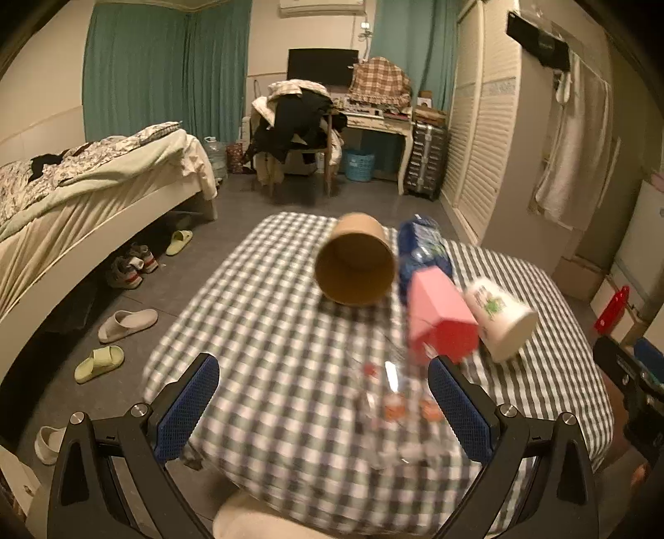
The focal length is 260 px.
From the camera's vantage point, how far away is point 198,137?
2752 millimetres

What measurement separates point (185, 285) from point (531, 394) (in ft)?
4.03

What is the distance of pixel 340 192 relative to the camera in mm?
2111

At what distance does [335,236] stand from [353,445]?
0.19m

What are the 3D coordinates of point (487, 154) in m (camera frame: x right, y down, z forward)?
(1.011, -0.802, 1.192)

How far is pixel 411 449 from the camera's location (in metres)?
0.16

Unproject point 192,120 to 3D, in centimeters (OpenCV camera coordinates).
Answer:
(-179.3, -223.0, 261.5)

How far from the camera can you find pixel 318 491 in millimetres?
133

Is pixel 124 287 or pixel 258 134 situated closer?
pixel 124 287

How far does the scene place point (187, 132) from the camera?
2.66m

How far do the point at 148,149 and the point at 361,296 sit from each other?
122.1cm

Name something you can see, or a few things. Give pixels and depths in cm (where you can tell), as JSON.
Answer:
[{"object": "bed", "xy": [83, 199]}, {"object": "white printed cup", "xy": [500, 317], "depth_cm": 20.5}, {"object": "wardrobe", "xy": [490, 125], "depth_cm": 112.0}, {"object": "checked tablecloth", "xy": [270, 353], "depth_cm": 22.5}, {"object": "pink cup", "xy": [440, 319], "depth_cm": 19.2}, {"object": "clear glass", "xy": [394, 398]}]

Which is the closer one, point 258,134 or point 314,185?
point 258,134

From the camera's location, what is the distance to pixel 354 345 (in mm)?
240

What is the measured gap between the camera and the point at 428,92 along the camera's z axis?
183.9 cm

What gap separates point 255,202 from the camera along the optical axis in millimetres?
1848

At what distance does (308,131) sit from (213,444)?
1.62 metres

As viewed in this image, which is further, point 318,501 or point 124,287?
point 124,287
